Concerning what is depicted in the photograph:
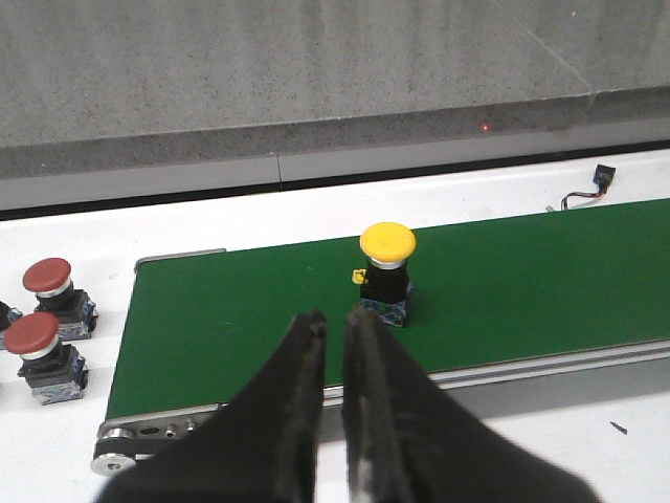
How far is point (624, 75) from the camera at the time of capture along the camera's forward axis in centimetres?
63.6

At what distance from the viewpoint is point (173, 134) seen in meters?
0.566

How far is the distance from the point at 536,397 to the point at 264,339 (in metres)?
0.223

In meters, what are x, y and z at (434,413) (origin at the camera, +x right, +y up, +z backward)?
(0.014, -0.027, -0.075)

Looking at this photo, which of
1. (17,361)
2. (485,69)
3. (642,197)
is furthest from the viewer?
(485,69)

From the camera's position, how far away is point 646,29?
75.4cm

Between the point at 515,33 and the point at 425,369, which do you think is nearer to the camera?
the point at 425,369

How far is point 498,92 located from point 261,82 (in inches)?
11.50

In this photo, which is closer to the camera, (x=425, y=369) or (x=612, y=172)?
(x=425, y=369)

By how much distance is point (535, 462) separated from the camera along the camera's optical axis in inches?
2.48

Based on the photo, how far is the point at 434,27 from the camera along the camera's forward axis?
0.782 meters

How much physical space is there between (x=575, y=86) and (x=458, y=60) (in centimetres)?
15.1

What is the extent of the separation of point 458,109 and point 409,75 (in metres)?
0.097

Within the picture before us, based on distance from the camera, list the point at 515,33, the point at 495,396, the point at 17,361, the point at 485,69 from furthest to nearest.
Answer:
the point at 515,33
the point at 485,69
the point at 17,361
the point at 495,396

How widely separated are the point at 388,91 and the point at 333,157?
104 millimetres

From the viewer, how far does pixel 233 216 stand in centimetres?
60.2

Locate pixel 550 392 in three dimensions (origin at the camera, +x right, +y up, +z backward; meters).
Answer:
(0.172, -0.132, -0.417)

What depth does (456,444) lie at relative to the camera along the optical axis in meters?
0.066

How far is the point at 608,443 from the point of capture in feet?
1.257

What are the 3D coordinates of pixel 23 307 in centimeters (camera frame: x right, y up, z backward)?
(-30.6, -7.8, -50.7)

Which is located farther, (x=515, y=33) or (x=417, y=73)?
(x=515, y=33)

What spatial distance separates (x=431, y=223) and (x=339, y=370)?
0.853ft

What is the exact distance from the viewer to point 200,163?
0.605 meters
